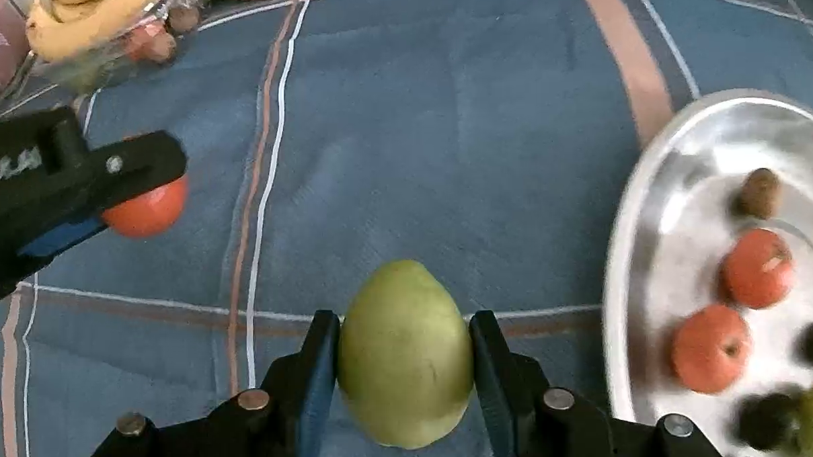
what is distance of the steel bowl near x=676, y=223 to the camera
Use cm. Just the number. 15.8
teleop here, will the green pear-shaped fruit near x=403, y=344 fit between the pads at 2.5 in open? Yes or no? yes
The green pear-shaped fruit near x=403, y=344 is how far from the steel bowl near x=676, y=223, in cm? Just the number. 14.4
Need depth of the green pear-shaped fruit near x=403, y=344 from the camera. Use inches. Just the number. 3.7
